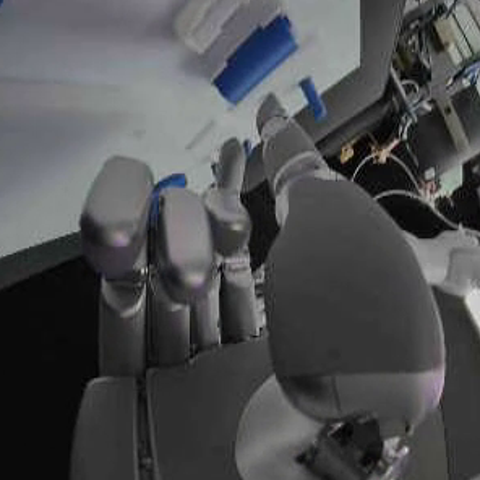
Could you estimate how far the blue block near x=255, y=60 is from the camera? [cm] Estimated at 13cm.
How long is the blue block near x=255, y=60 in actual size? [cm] 6cm, roughly.
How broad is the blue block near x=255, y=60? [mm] It's about 25mm across.
